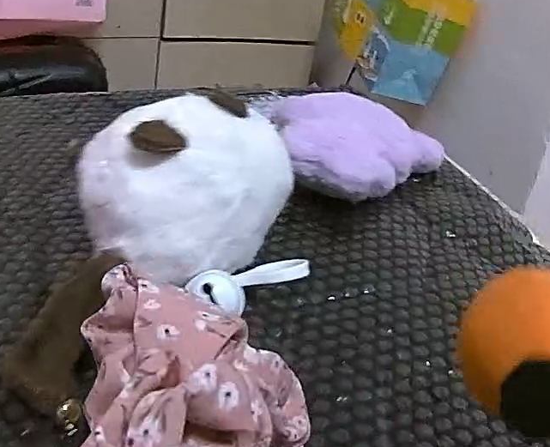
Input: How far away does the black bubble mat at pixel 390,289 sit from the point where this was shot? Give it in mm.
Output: Roughly 266 mm
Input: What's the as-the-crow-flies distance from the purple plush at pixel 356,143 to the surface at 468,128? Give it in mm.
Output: Roughly 682 mm
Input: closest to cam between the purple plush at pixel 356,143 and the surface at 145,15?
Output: The purple plush at pixel 356,143
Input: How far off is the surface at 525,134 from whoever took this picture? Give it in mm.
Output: Roughly 831 mm
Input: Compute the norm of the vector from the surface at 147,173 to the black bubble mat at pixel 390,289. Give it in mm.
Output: Roughly 115 mm
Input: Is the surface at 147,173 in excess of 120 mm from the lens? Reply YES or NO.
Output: YES
